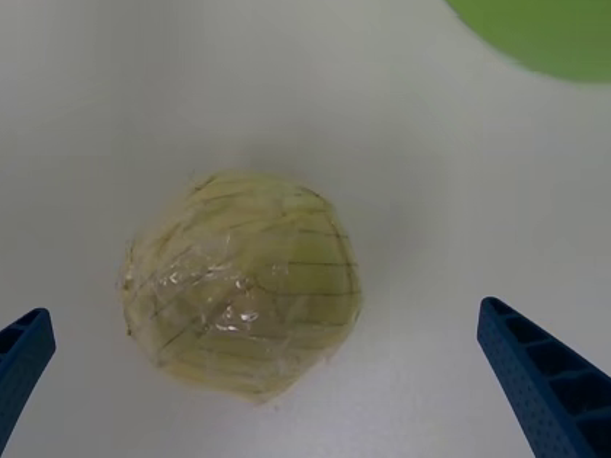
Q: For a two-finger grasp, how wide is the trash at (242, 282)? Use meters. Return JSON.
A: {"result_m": 0.064}
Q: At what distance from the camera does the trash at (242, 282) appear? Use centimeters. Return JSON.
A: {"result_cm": 13.9}
